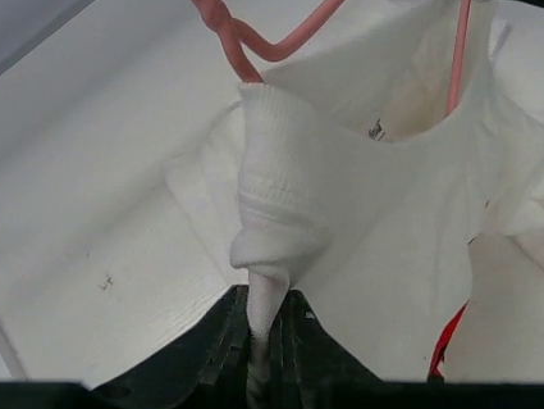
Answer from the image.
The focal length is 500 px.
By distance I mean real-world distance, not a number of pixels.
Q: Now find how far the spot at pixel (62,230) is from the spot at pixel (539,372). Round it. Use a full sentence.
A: As the crow flies, the spot at pixel (539,372) to the spot at pixel (62,230) is 43 centimeters.
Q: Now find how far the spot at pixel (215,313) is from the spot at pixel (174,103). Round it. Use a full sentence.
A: As the crow flies, the spot at pixel (174,103) to the spot at pixel (215,313) is 42 centimeters.
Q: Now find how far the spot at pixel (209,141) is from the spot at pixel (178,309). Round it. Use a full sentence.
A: As the crow flies, the spot at pixel (178,309) to the spot at pixel (209,141) is 16 centimeters.
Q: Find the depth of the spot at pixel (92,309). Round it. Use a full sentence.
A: The picture puts the spot at pixel (92,309) at a depth of 45 centimeters.
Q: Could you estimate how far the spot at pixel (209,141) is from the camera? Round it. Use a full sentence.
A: In camera coordinates, the spot at pixel (209,141) has a depth of 48 centimeters.
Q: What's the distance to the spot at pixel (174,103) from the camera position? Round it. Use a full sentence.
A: The spot at pixel (174,103) sits 51 centimeters from the camera.
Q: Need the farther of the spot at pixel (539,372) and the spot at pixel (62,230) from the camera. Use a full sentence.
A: In this photo, of the spot at pixel (539,372) and the spot at pixel (62,230), the more distant one is the spot at pixel (62,230).
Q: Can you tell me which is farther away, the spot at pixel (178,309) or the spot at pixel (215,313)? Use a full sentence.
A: Of the pair the spot at pixel (178,309) and the spot at pixel (215,313), the one farther out is the spot at pixel (178,309).
